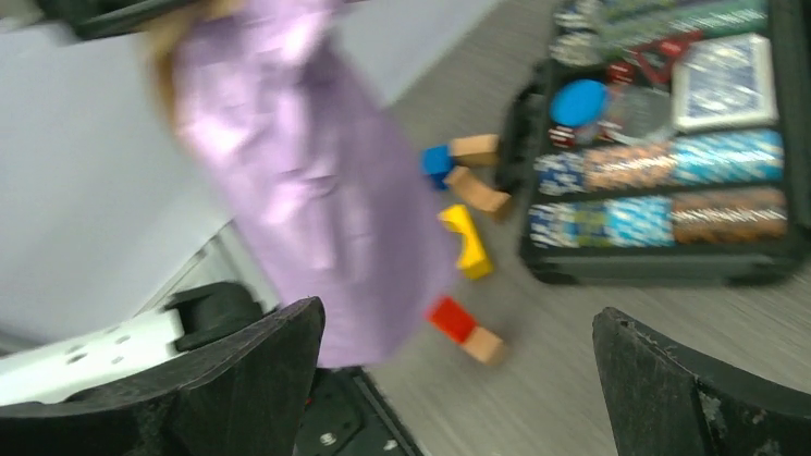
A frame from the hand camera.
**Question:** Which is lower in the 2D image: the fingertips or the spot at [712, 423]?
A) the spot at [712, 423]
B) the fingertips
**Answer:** A

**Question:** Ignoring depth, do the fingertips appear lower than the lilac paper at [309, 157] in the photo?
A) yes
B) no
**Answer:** A

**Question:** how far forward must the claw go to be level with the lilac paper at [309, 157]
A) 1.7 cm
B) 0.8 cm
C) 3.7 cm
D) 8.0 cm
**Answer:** D

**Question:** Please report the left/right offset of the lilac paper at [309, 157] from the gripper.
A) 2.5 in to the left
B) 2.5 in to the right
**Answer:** A

